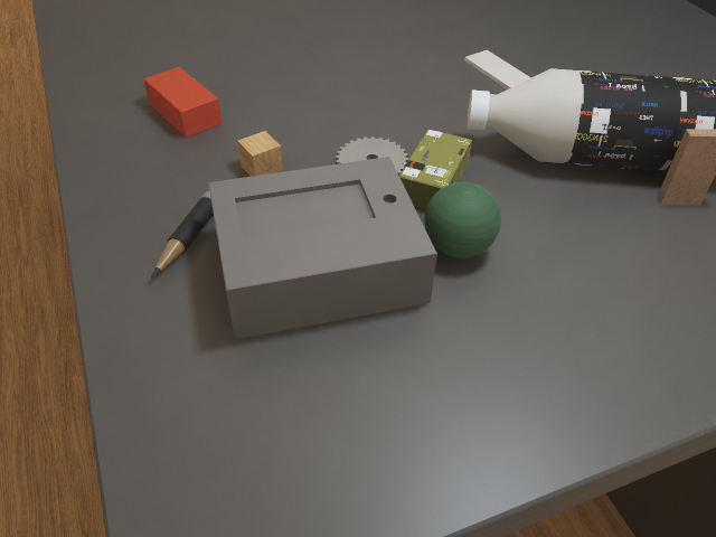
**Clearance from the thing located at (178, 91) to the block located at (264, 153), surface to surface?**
59 mm

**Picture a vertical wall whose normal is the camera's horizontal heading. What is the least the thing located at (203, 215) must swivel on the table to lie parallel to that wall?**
71 degrees

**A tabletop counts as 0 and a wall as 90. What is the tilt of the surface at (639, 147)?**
88 degrees

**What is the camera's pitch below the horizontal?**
45 degrees

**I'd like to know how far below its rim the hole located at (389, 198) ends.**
6 mm

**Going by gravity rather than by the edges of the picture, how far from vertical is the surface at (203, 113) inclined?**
0 degrees

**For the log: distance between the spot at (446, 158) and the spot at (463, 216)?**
88 mm

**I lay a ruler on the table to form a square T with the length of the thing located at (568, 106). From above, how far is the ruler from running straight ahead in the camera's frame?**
7 degrees

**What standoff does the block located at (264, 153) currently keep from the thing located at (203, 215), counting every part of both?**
37 mm

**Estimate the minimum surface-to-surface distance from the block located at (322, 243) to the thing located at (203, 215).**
8 mm

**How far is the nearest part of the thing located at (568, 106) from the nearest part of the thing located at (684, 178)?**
7 mm

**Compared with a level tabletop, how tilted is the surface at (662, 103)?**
34 degrees

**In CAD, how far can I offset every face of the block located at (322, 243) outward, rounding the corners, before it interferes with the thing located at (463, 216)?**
10 mm

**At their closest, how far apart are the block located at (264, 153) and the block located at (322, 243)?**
50 mm

